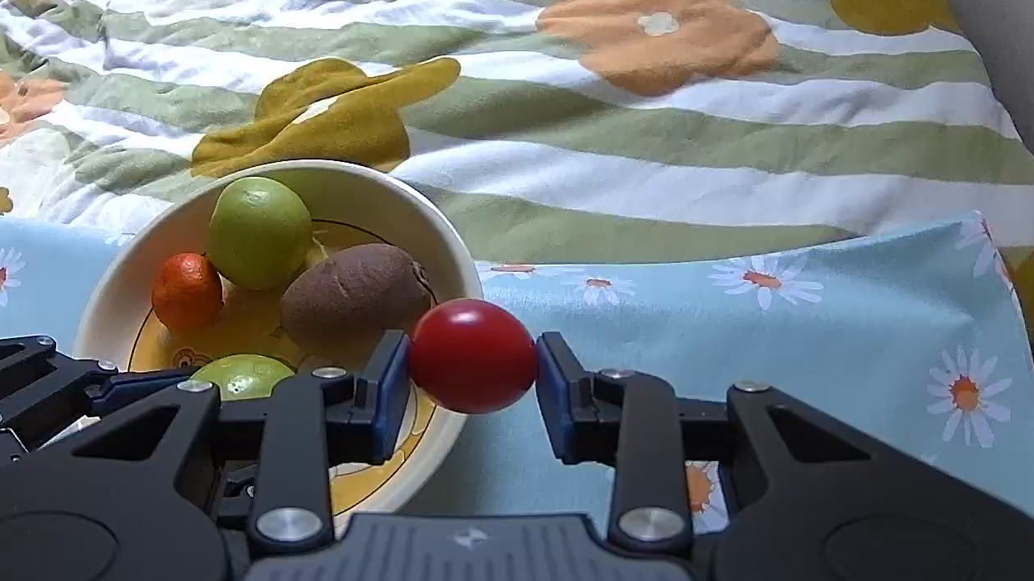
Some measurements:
Q: What's the camera depth reading for the light blue daisy cloth seen at x=833, y=321, in inches? Round it. Just the number.
A: 10
Q: Jaw opening for the red tomato seen at x=474, y=368, in inches? Round it. Just the number.
A: 1
Q: Estimate how far from the lens the striped flower quilt seen at x=544, y=23 is. In inches, please. Round it. Just the number.
A: 28
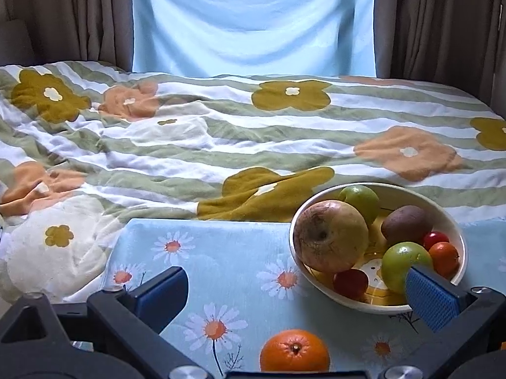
Q: What's the camera depth reading for the large yellowish apple seen at x=331, y=236, in inches? Round it. Just the number.
A: 13
Q: Jaw opening for the large yellowish apple seen at x=331, y=236, in inches? Round it. Just the number.
A: 3
Q: Estimate how far from the lens the flowered striped quilt seen at x=229, y=142 is. In inches, please. Round it. Just the number.
A: 39
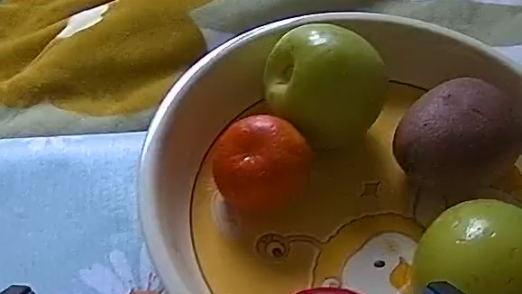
Q: What's the camera depth reading for the brown kiwi seen at x=460, y=134, in inches? Round it. Just the number.
A: 10
Q: Estimate how far from the lens the cream bowl seen at x=153, y=188 is. In inches, please. Round it. Just the number.
A: 10
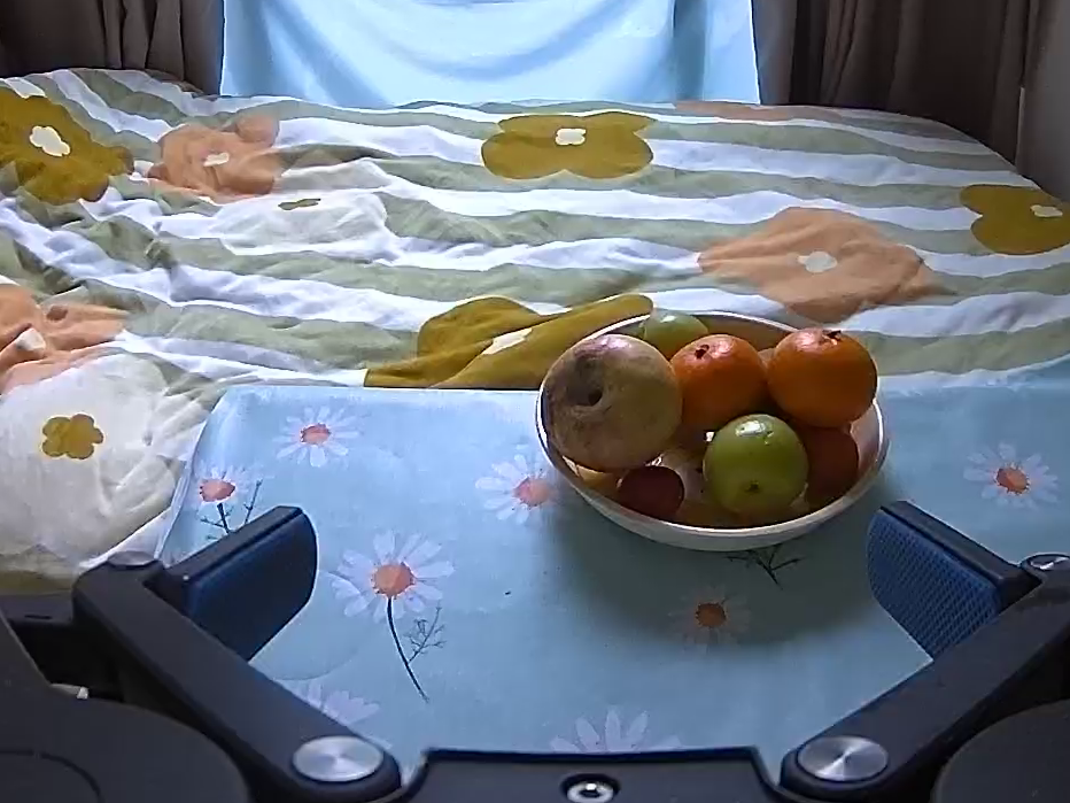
Q: What's the camera depth reading for the flowered bedspread seen at x=398, y=236, in inches? Round it. Just the number.
A: 44
Q: Estimate how far from the lens the white bowl seen at x=720, y=529 is. In inches, please. Round it. Just the number.
A: 16
